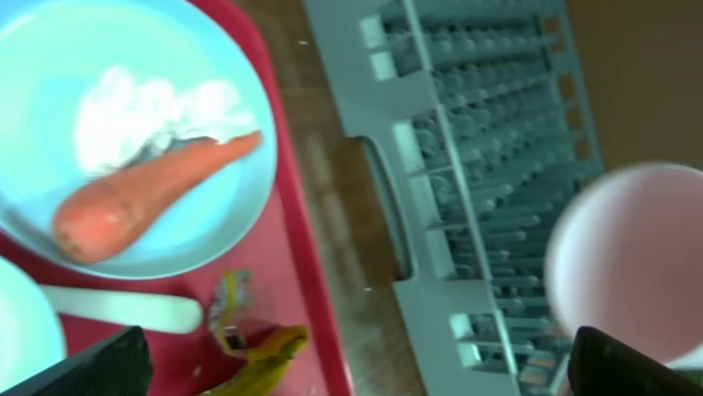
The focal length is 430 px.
* **which farther point (504, 362) vs point (500, 48):** point (500, 48)
* **distant one of point (391, 51), point (498, 198):** point (498, 198)
* **less depth (point (134, 200) vs point (482, 6)):** point (134, 200)
